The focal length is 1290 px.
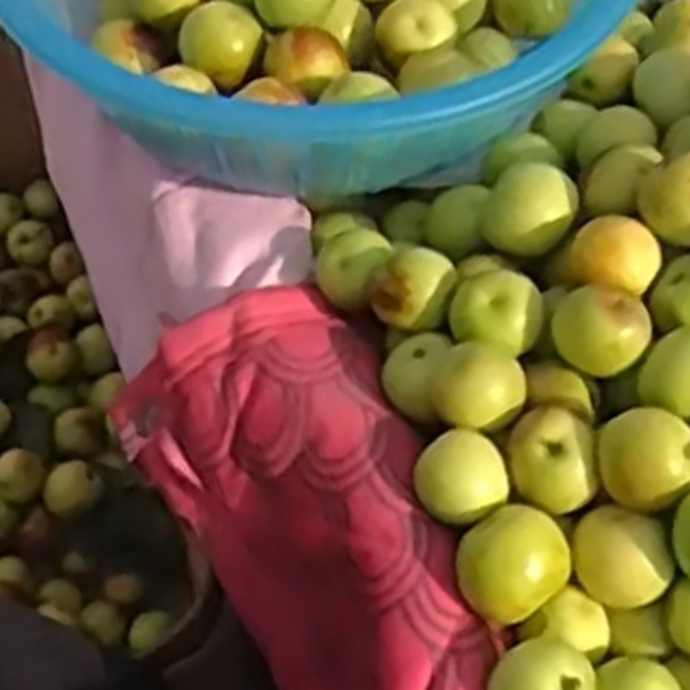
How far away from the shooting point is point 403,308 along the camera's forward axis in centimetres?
47.4

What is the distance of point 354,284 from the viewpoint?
49.8 cm

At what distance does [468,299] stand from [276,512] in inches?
4.05

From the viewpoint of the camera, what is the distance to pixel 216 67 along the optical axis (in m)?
0.522

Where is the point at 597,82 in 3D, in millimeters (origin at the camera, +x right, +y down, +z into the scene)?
(108, -112, 549)

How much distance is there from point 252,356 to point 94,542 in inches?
15.39

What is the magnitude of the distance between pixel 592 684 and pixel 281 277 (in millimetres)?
203

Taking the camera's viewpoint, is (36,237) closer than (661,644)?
No

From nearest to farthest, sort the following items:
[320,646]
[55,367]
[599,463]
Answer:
[599,463]
[320,646]
[55,367]

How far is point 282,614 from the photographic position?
47.8cm

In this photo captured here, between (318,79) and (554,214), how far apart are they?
10.7 centimetres

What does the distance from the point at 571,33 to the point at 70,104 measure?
0.943ft

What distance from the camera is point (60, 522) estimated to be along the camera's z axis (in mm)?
835

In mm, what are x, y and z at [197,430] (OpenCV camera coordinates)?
(-55, 32, 487)

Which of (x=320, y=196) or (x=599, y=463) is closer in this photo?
(x=599, y=463)

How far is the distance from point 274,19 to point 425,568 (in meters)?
0.229

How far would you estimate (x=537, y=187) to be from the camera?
48.7cm

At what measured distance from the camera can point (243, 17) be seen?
524 mm

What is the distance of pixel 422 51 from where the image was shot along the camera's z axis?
51.5 cm

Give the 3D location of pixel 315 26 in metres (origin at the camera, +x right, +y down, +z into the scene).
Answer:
(-0.012, -0.129, 0.519)

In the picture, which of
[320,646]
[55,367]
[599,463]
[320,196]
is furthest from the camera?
[55,367]

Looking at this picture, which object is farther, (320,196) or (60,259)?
(60,259)

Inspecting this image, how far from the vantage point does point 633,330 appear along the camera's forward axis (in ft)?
1.450
